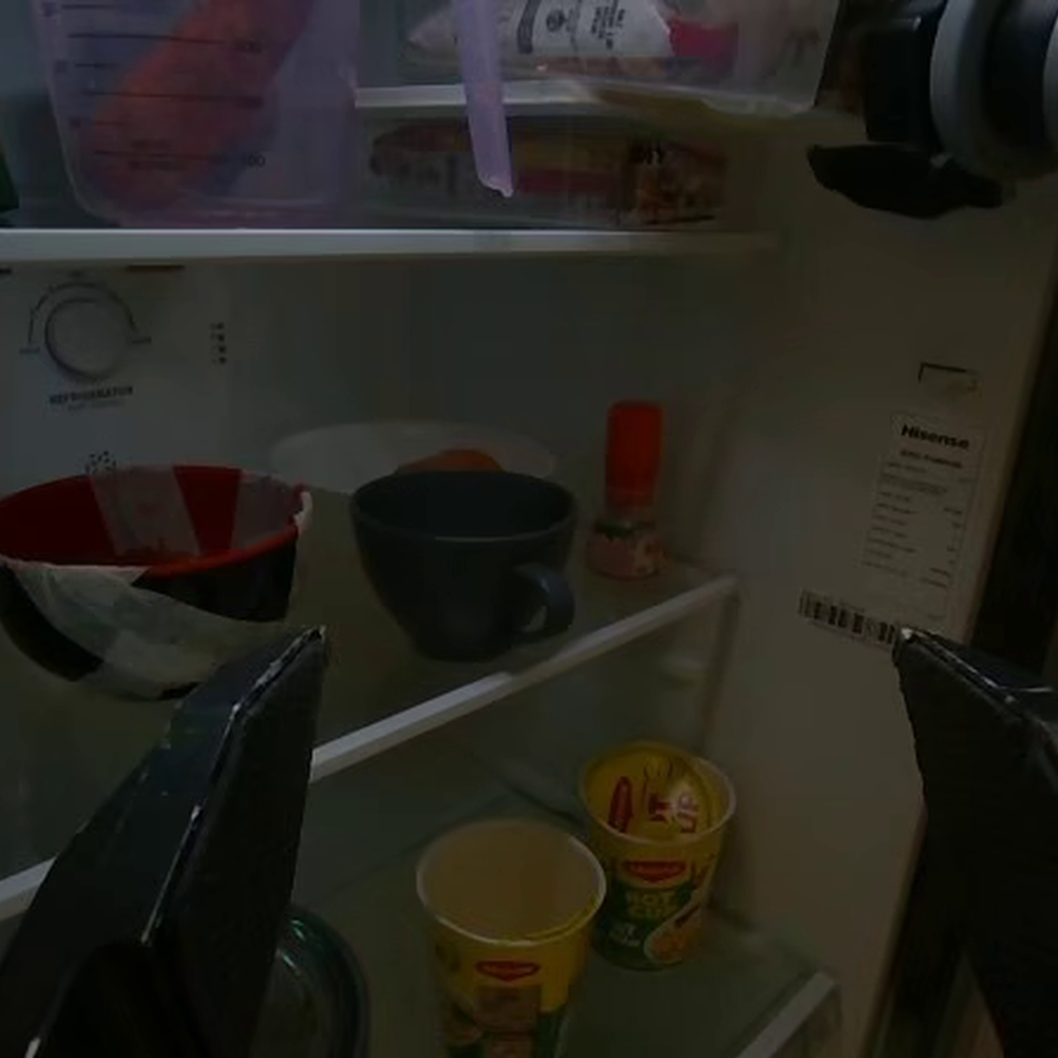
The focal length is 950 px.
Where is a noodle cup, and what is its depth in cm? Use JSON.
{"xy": [659, 841], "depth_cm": 47.2}
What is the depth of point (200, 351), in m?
0.558
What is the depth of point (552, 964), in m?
0.417
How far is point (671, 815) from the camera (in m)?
0.524
